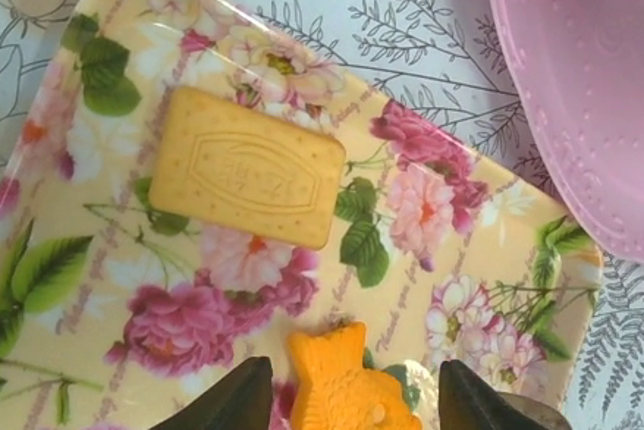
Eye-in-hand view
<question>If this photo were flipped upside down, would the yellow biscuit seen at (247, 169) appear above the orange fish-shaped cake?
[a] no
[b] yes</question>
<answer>[a] no</answer>
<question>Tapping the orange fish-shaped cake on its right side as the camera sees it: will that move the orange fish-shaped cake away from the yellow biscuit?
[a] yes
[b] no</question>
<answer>[b] no</answer>
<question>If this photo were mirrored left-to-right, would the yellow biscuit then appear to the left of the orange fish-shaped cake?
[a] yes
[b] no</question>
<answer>[b] no</answer>
